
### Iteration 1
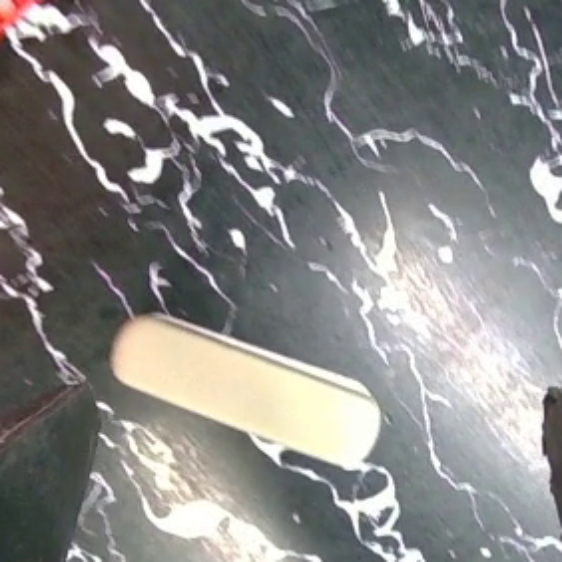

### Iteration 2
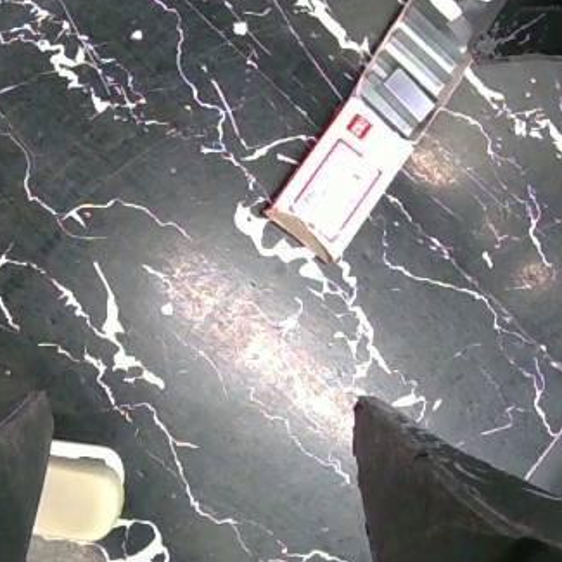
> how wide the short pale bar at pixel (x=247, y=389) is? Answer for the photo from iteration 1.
Around 1.3 inches, I'd say.
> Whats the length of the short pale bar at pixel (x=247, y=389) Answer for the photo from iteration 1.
Around 4.1 inches, longest side.
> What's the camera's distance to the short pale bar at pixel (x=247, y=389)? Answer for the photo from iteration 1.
About 11.3 inches.
